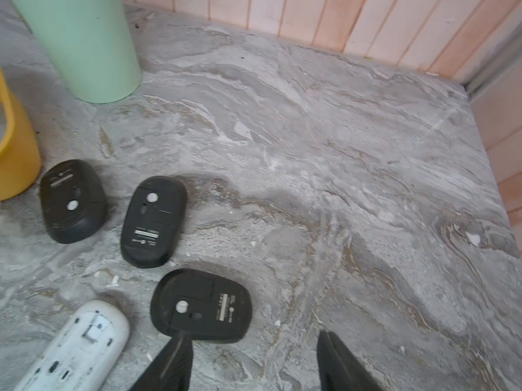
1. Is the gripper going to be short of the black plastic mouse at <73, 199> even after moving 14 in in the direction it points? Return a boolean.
false
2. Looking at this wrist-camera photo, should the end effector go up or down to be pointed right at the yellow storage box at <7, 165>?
I'd say up.
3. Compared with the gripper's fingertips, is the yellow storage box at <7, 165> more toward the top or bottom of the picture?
The yellow storage box at <7, 165> is nearer the top of the picture than the gripper's fingertips.
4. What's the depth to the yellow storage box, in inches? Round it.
Its depth is about 10 in.
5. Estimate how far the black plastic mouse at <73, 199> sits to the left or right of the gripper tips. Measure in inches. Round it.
Maybe 8 in left.
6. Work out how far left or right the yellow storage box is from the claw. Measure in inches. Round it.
Looks like 10 in left.
